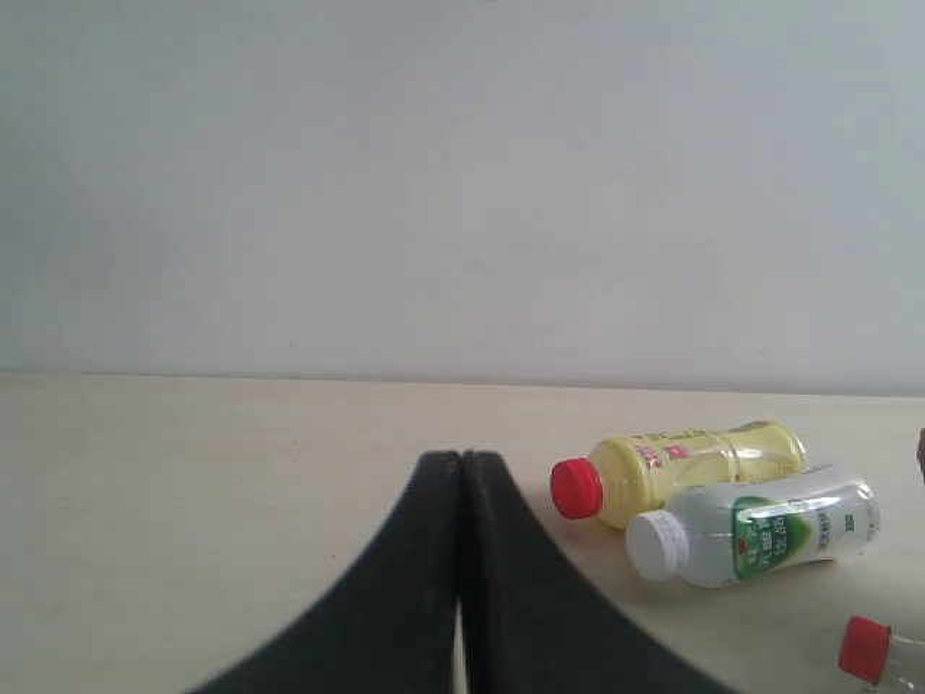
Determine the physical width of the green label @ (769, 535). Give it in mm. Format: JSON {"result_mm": 41}
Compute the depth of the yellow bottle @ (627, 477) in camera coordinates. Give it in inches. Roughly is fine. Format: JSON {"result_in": 19}
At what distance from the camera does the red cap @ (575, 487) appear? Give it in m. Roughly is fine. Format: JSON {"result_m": 0.49}
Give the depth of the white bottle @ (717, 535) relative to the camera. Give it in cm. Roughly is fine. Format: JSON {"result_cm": 44}
